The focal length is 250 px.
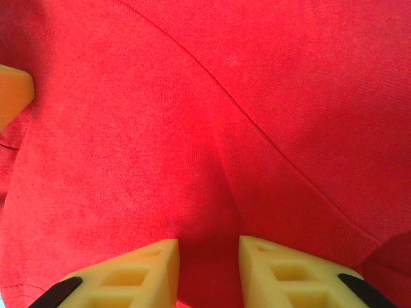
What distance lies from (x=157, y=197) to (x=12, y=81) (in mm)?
95

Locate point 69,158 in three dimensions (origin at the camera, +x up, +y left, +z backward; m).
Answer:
(-0.002, 0.068, -0.123)

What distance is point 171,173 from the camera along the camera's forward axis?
101 mm

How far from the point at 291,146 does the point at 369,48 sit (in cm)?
3.6

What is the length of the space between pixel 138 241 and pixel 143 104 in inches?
2.31

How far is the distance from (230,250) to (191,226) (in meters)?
0.017

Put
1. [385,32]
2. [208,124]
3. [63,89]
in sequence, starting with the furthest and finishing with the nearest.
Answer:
[63,89], [208,124], [385,32]

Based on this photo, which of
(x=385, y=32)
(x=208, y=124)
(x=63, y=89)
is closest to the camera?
(x=385, y=32)

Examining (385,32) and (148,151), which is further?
(148,151)

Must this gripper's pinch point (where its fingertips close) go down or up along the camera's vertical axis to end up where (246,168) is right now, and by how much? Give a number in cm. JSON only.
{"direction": "up", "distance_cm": 3.1}

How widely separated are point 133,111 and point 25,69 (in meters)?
0.079

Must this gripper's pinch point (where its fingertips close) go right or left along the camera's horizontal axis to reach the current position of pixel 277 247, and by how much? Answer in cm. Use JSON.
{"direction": "right", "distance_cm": 2.1}

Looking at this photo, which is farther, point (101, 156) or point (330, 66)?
point (101, 156)

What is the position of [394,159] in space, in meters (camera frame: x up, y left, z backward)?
(-0.001, -0.054, -0.071)

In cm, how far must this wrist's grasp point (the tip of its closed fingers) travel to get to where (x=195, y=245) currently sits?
0.6

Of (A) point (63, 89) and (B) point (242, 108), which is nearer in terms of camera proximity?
(B) point (242, 108)

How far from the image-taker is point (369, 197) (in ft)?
0.240

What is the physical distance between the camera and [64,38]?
0.121 meters

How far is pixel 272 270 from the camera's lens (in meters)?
0.069

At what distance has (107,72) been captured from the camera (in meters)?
0.114

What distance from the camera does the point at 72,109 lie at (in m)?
0.123

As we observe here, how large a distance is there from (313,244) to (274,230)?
1.3 cm

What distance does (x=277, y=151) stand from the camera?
82 millimetres

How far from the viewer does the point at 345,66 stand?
0.247 ft

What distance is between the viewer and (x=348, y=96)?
0.245ft

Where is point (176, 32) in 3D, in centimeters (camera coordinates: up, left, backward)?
(4.7, 1.1, -9.7)

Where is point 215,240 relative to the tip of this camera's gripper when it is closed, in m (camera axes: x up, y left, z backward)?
(0.003, -0.003, 0.000)
